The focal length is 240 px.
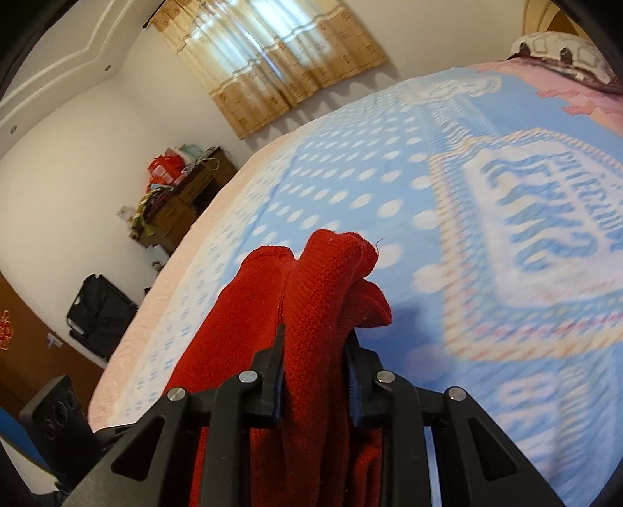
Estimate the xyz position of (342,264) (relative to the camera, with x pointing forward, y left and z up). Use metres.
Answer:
(0.098, -0.012, 0.002)

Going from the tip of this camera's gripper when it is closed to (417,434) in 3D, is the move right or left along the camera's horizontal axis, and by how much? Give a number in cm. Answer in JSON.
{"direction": "right", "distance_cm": 2.7}

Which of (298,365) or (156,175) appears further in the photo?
(156,175)

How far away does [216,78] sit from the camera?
1492mm

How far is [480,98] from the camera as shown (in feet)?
1.057

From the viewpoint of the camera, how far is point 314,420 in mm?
74

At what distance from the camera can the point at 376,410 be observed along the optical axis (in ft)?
0.212

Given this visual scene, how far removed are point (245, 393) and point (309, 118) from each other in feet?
7.042

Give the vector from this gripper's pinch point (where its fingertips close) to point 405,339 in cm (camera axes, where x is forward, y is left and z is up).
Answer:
(3.4, -6.7, -1.6)

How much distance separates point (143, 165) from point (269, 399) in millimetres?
2713

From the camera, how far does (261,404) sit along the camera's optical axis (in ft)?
0.218

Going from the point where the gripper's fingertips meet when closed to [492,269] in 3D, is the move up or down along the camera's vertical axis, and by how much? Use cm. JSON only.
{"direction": "up", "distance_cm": 3.6}

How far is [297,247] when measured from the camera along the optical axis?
12.88 inches

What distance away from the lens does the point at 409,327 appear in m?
0.168

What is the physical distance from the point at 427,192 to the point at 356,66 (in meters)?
1.729

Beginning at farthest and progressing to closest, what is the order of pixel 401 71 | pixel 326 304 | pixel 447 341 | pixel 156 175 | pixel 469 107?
pixel 156 175
pixel 401 71
pixel 469 107
pixel 447 341
pixel 326 304

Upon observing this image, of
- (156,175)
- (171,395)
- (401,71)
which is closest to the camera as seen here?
(171,395)

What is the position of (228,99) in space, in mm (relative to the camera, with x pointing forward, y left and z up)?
(1650, 761, 1511)

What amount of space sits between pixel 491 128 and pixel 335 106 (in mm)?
1771

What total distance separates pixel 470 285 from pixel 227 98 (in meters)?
2.316

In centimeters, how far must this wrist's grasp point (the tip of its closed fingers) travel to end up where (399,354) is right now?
7.2

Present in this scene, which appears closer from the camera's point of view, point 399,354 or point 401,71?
point 399,354

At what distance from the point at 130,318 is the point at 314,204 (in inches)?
73.09

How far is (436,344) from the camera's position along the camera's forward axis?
147 millimetres

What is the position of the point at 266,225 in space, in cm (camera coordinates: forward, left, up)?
(44.2, 9.0, 8.1)

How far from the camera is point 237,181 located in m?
0.942
